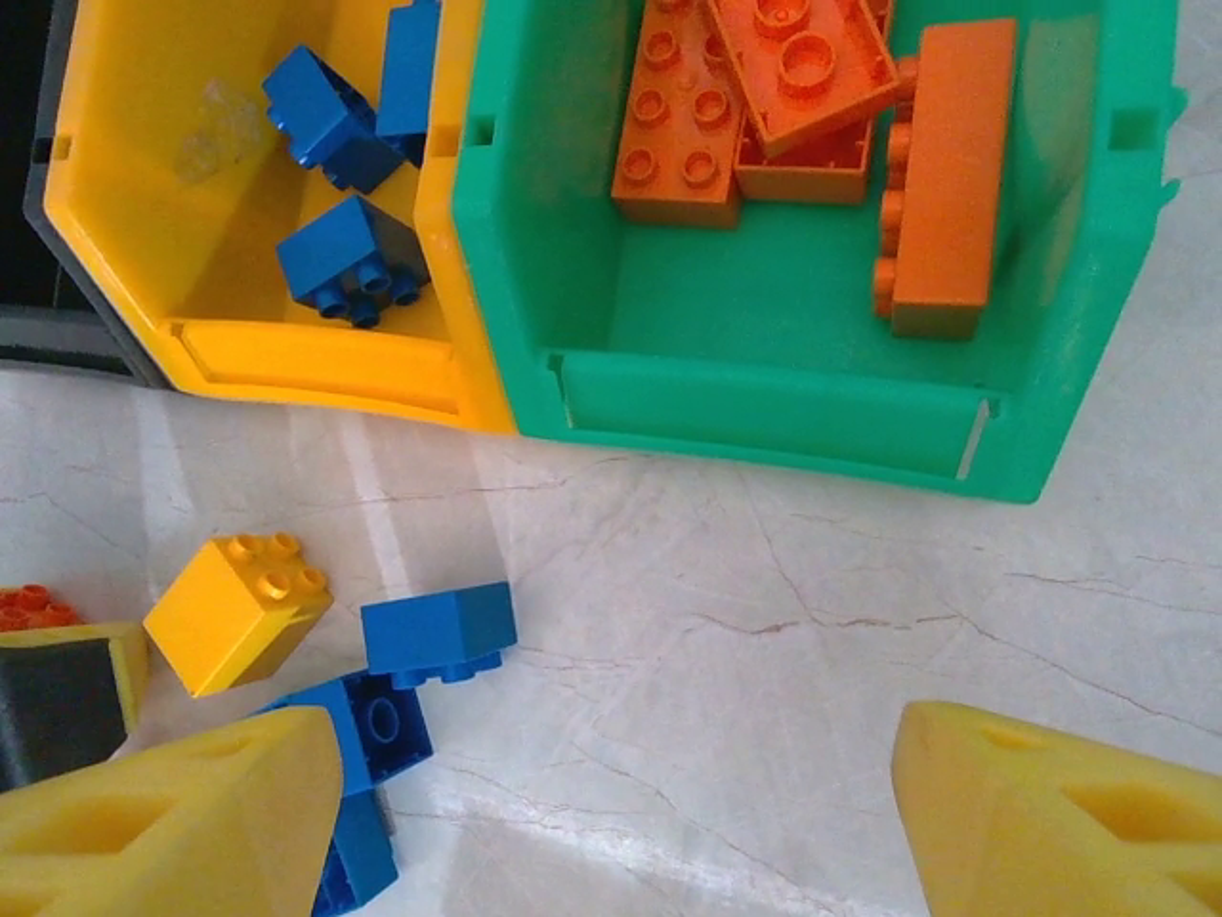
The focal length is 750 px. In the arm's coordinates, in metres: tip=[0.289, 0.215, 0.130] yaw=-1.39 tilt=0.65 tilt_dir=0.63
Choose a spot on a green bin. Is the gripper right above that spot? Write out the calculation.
Green bin: at (764, 413)
Where the gripper would land: (749, 639)
Error right in the image: about 0.012 m
Error up in the image: about 0.053 m
Image right, in the arm's axes = (cos(yaw), sin(yaw)) = (cos(-1.39), sin(-1.39)) = (0.180, -0.984)
Image up, in the arm's axes = (-sin(yaw), cos(yaw)) = (0.984, 0.180)
Move = error right * image right + error up * image up = 0.012 * (0.180, -0.984) + 0.053 * (0.984, 0.180) = (0.054, -0.002) m
New position = tip + move = (0.289, 0.215) + (0.054, -0.002) = (0.343, 0.213) m
Length of the move = sqrt(0.054^2 + (-0.002)^2) = 0.054 m
Lined up (within 0.02 m)? 0.054 >= 0.02, so no
